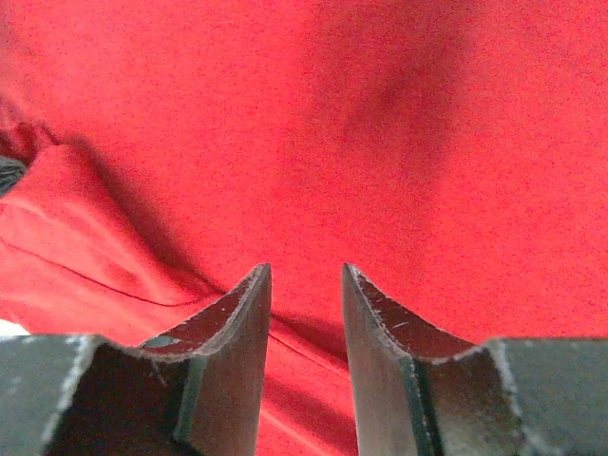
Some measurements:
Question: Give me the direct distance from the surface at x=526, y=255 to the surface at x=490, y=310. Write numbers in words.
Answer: thirty-two millimetres

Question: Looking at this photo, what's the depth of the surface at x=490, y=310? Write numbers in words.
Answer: one hundred eighty-two millimetres

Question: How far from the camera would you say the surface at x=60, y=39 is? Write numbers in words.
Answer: two hundred seventy-one millimetres

